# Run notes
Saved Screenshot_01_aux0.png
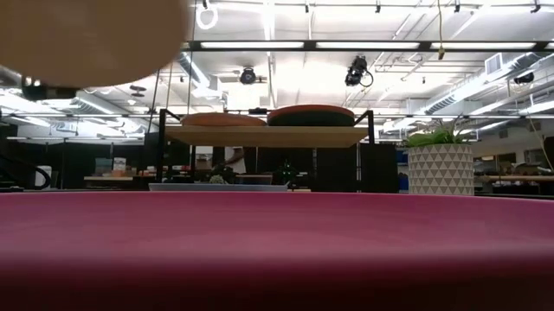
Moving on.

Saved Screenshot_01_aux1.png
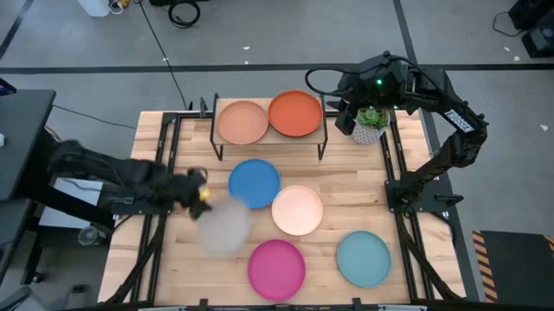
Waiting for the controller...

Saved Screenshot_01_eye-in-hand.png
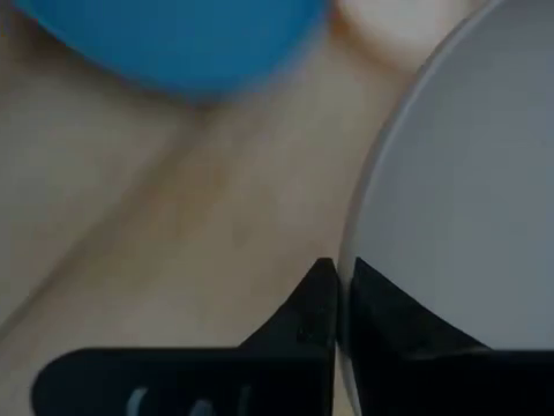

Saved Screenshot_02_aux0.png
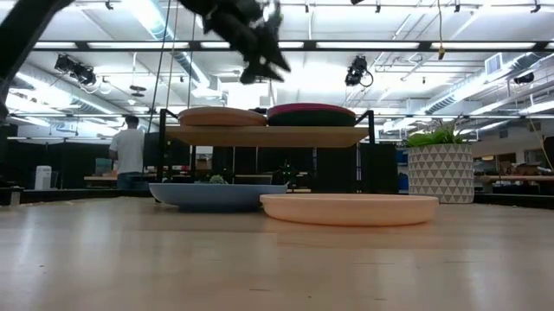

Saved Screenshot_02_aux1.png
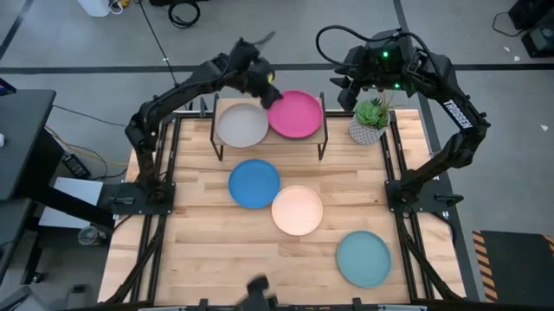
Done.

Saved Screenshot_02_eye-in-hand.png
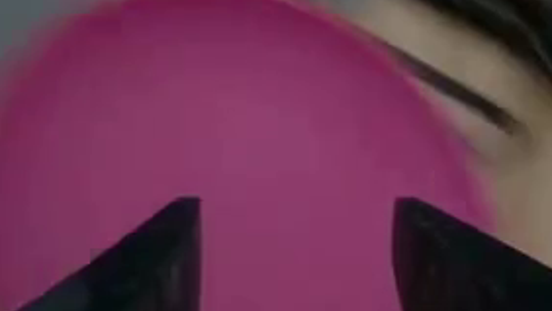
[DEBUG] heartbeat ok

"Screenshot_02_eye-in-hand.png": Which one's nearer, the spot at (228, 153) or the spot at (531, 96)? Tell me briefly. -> The closer one is the spot at (228, 153).
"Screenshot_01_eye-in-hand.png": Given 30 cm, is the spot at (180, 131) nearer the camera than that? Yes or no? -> Yes.
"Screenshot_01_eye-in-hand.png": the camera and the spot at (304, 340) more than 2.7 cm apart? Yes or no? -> Yes.
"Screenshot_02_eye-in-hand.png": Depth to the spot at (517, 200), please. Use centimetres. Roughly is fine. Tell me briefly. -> Around 52 cm.
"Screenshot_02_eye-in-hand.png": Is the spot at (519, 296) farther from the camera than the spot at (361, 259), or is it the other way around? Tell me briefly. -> My answer is the spot at (361, 259).
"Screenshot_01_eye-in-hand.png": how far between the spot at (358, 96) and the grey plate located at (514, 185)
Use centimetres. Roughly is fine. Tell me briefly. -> approx 18 cm
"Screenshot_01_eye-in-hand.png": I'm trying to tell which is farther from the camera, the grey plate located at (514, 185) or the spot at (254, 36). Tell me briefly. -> The spot at (254, 36) is the farther one.
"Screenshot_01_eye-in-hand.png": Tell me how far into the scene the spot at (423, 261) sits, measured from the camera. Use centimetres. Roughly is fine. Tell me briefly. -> Somewhere near 12 cm.
